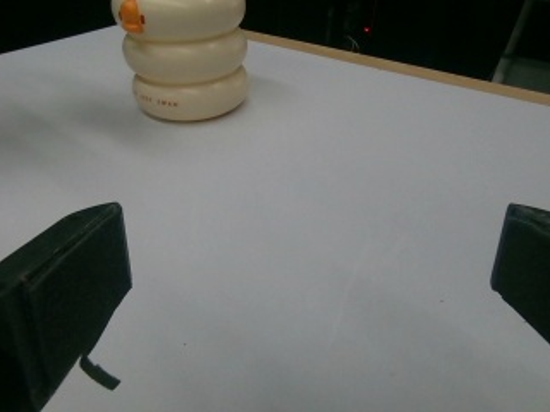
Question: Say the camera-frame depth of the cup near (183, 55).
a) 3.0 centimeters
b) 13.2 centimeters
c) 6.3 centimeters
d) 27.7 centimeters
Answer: d)

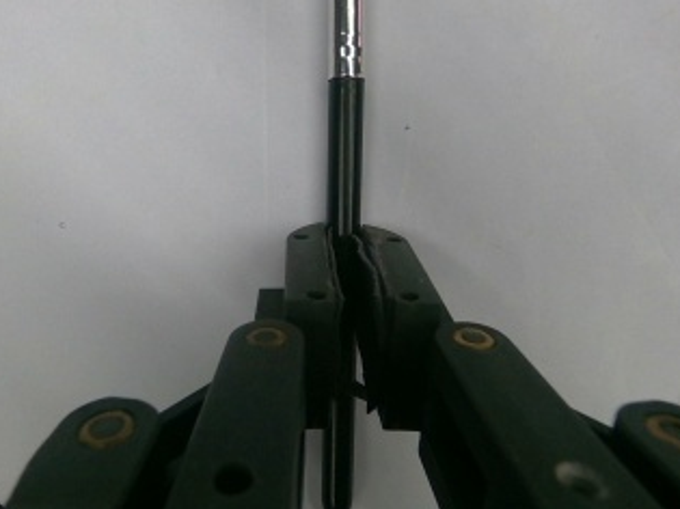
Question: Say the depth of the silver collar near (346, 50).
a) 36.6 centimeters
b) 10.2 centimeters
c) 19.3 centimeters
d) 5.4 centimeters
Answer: b)

